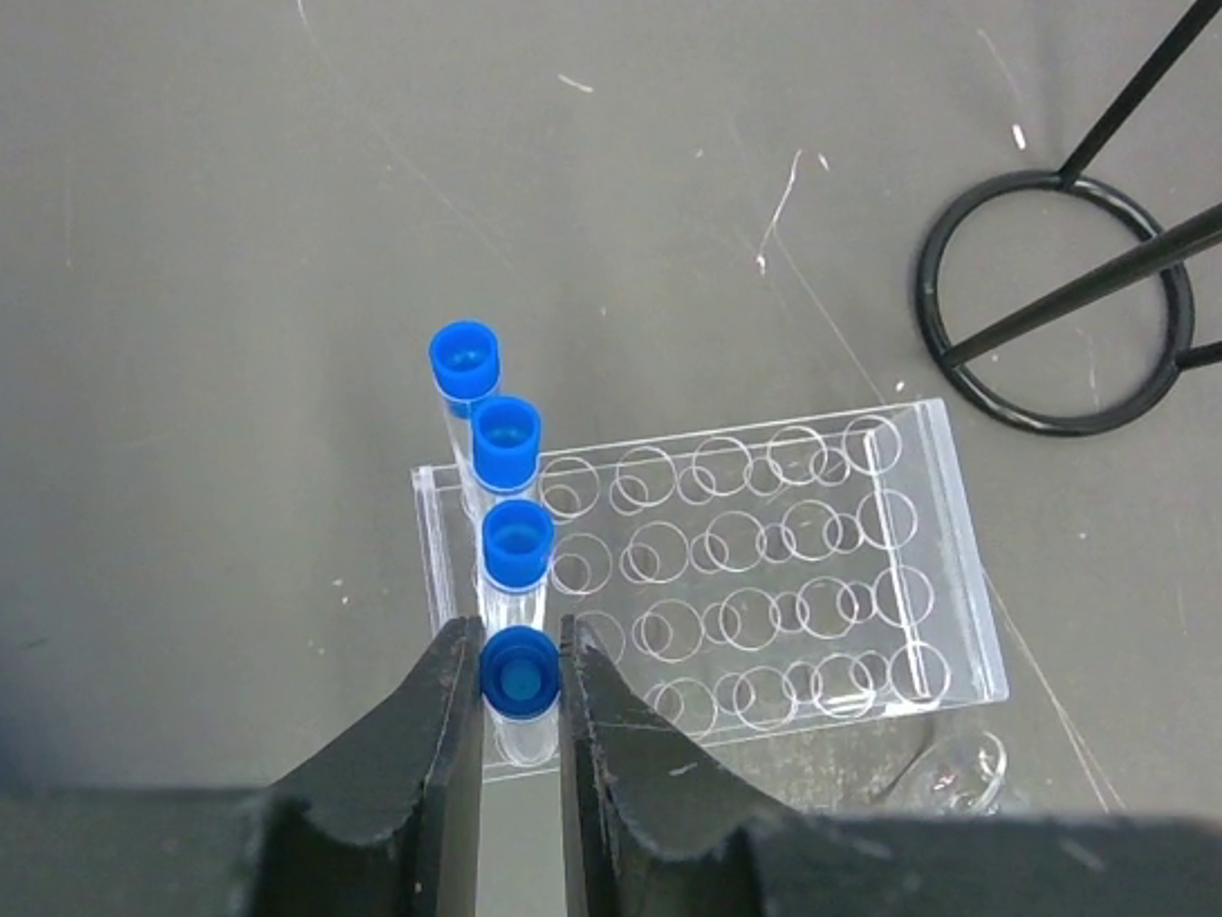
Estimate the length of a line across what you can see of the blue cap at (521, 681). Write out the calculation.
True size ≈ 1.4 cm
Edge pixels: (521, 626), (521, 718)
Size in the image = 718 - 626 = 92 px
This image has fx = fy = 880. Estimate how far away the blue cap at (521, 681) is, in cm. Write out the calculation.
Distance = focal length * true size / size in the image = 880 * 1.4 / 92 = 13.4 cm
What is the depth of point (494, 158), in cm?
26.0
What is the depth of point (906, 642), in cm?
23.3
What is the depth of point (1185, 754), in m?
0.238
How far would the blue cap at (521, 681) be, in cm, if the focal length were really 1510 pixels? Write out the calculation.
Distance = focal length * true size / size in the image = 1510 * 1.4 / 92 = 23.0 cm
